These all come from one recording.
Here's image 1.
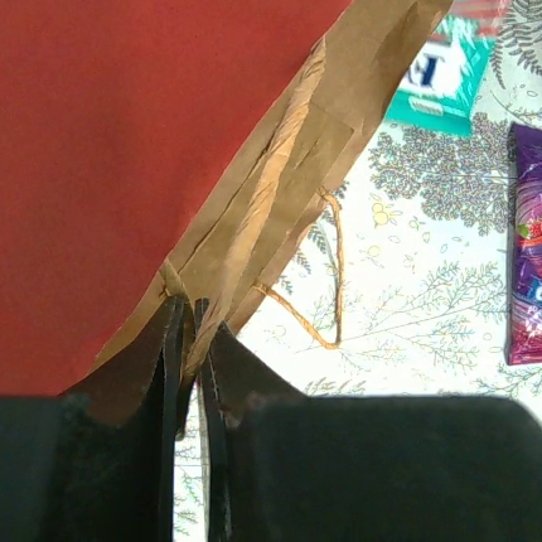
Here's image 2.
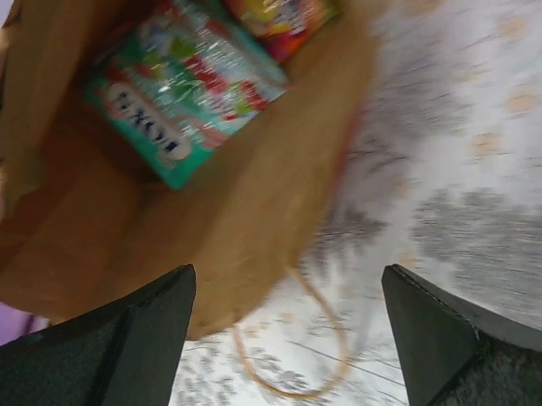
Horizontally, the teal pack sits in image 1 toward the right.
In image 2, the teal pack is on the left.
